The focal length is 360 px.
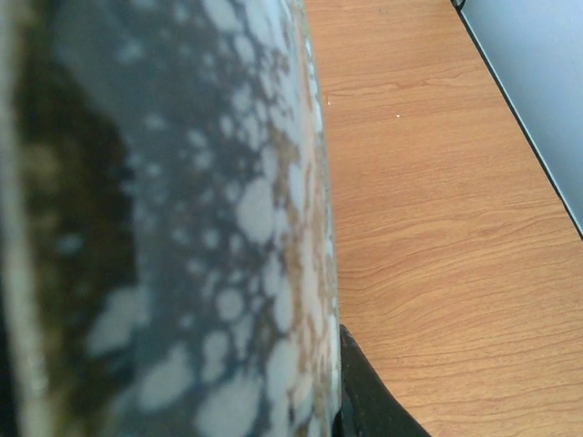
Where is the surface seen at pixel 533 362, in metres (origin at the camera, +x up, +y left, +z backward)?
(-0.121, -0.201, -0.293)

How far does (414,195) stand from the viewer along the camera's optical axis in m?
0.354

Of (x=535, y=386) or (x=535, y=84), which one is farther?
(x=535, y=84)

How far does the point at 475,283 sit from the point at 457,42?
31.3 centimetres

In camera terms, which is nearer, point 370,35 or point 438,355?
point 438,355

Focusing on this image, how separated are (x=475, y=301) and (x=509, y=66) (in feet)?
1.135

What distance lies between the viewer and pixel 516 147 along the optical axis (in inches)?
15.11

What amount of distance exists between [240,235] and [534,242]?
374 millimetres

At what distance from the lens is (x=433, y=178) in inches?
14.30

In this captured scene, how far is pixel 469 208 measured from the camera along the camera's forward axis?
0.351 m

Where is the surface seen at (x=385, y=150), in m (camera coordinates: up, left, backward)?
(0.070, -0.099, -0.374)

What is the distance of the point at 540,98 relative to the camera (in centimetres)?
43.3

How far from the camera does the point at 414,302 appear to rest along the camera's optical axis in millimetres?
310

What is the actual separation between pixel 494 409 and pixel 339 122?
297mm

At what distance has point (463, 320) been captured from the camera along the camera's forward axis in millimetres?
305

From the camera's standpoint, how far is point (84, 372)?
0.040 metres

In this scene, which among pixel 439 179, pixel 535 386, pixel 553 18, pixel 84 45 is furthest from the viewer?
pixel 553 18
